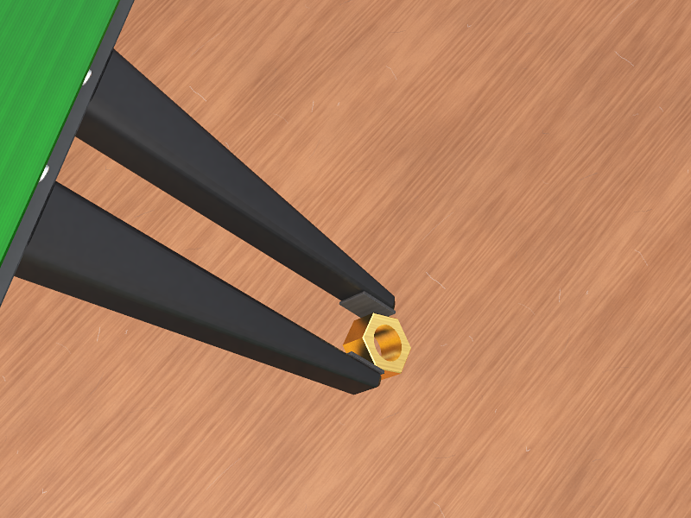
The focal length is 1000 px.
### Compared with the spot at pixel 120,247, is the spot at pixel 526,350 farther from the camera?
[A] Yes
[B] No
[A] Yes

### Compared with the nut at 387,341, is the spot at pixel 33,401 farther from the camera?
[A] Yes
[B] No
[A] Yes

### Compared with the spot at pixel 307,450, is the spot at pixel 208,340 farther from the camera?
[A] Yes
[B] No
[B] No

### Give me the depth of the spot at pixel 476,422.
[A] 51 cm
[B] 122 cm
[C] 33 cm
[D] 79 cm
[A] 51 cm

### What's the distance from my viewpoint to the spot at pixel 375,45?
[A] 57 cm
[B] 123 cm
[A] 57 cm

